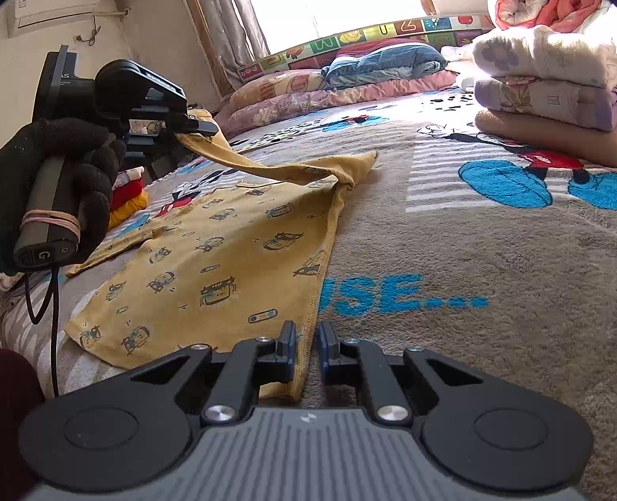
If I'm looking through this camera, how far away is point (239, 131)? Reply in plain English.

Judging by eye, point (239, 131) is 1.438 m from the camera.

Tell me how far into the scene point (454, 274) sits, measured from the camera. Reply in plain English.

The z-distance from the camera to point (454, 274) is 0.156 m.

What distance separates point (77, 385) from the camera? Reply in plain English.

The depth of point (77, 385) is 0.174 m.

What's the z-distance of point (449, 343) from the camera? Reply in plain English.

Point (449, 343) has a depth from the camera of 0.121 m.

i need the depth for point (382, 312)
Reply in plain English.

The distance from the camera to point (382, 312) is 0.153 m.

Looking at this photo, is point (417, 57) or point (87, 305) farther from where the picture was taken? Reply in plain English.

Of point (417, 57) and point (87, 305), the camera is farther from point (417, 57).

